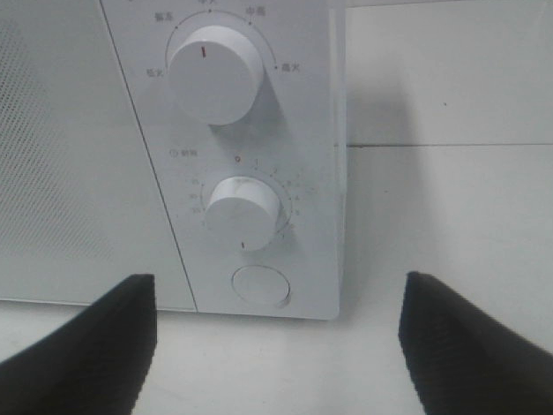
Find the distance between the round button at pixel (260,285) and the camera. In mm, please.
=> 276 mm.
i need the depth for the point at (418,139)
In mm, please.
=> 502 mm.
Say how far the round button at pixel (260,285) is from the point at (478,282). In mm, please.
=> 166 mm.
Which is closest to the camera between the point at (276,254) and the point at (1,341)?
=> The point at (276,254).
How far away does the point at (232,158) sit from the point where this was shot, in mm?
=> 219 mm.
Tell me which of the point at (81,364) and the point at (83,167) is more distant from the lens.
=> The point at (83,167).
